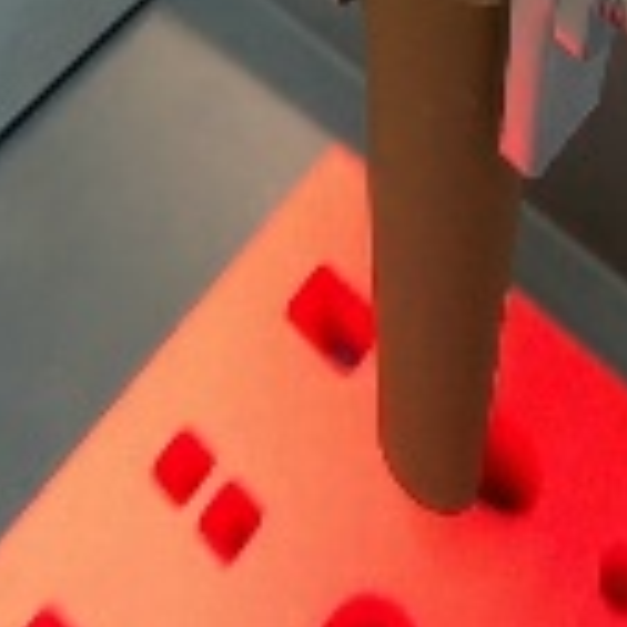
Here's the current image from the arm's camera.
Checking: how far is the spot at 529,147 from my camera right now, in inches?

5.0 inches

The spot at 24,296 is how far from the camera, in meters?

0.424 meters

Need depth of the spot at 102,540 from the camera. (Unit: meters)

0.316 meters

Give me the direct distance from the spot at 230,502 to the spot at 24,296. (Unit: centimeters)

15.6 centimeters

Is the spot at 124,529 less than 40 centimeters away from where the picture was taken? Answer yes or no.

yes

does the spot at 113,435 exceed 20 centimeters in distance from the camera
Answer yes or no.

yes

